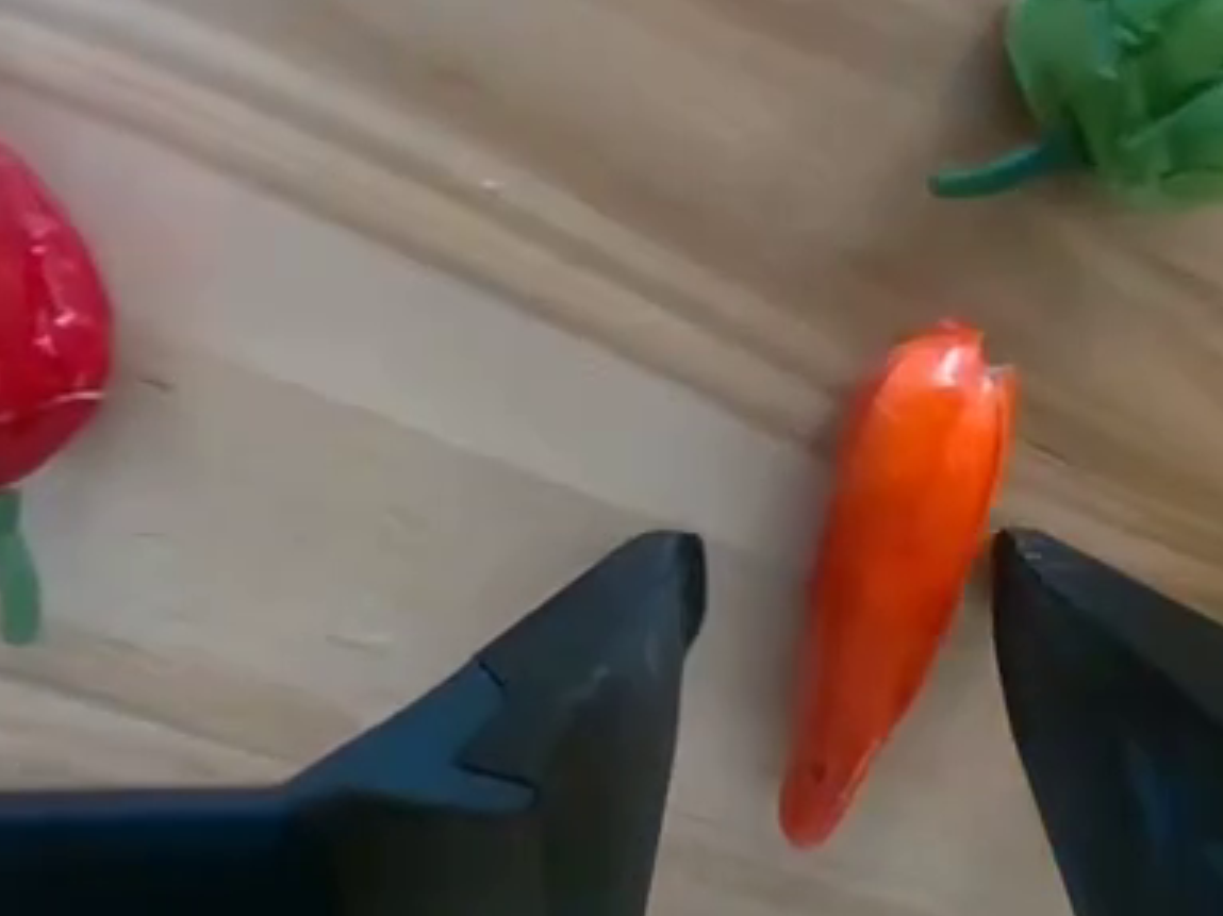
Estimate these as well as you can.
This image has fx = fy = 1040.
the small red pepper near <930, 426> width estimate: 1.4 cm
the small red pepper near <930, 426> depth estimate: 9.6 cm
